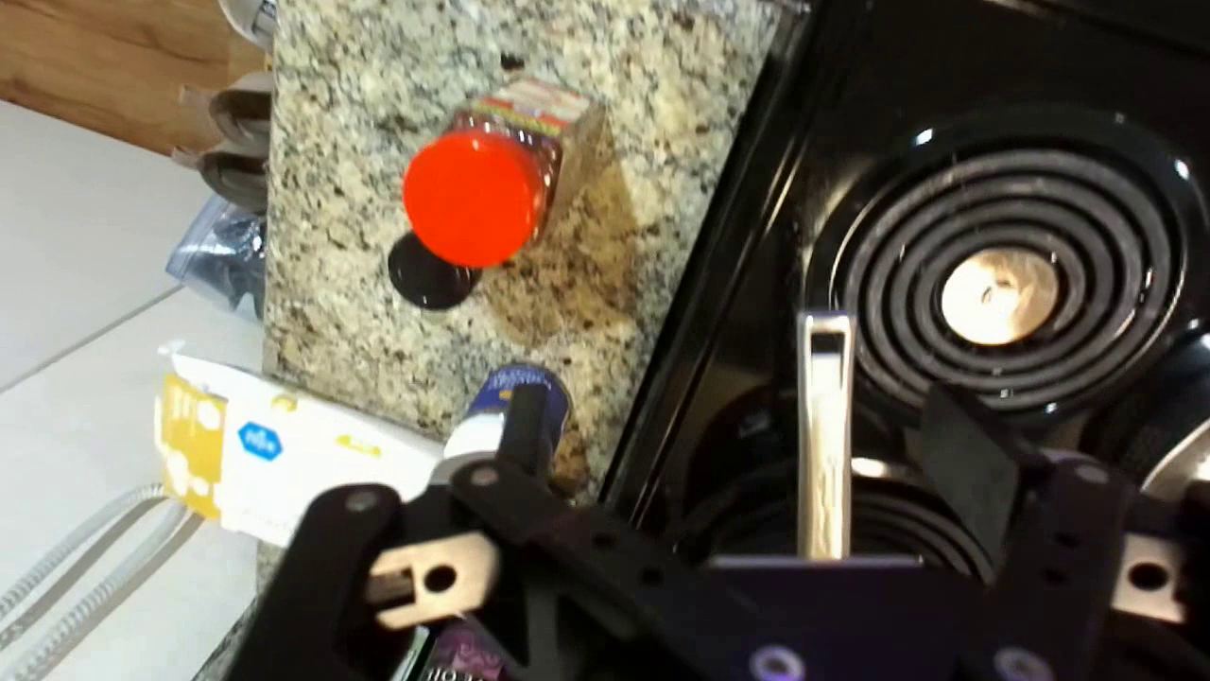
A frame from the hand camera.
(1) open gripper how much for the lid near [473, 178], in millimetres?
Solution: 57
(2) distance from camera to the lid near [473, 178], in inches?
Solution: 10.8
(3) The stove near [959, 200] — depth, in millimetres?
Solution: 336
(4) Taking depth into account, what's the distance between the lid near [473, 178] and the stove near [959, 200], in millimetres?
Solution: 232
